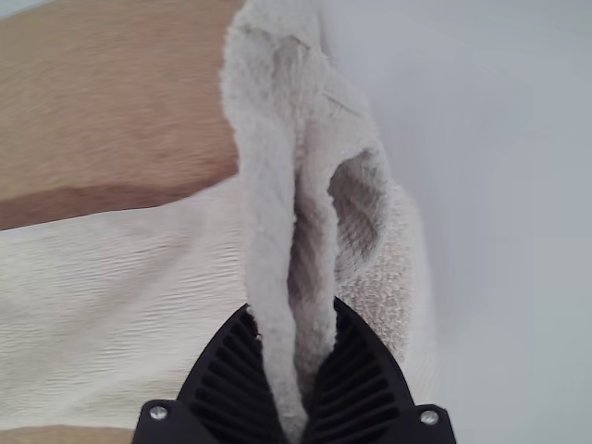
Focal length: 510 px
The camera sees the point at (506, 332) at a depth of 20.4 centimeters.
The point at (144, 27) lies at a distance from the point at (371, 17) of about 10.6 centimeters.
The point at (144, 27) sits 21.1 centimeters from the camera.
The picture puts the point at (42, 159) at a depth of 21.0 centimeters.
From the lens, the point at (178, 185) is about 20.9 centimeters away.
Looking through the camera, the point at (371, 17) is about 21.2 centimeters away.
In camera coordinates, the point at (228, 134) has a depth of 20.9 centimeters.
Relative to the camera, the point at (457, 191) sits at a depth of 20.9 centimeters.
